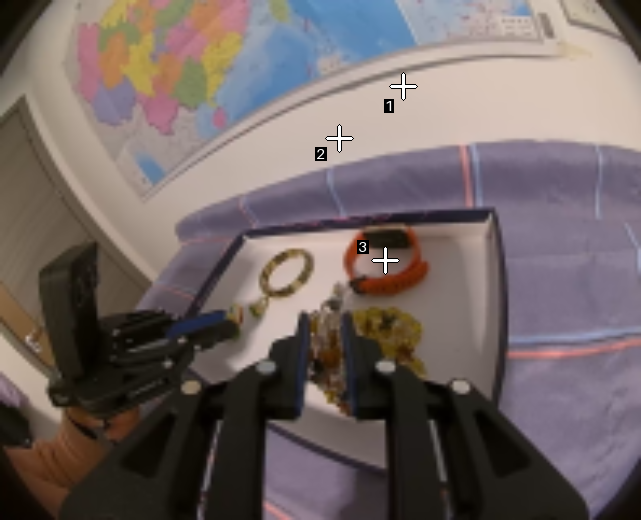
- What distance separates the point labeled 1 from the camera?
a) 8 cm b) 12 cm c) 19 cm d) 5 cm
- c)
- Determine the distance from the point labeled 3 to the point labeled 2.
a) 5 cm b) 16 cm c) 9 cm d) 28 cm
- b)
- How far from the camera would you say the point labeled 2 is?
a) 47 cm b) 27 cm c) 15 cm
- b)
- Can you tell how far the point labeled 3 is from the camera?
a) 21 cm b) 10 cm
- a)
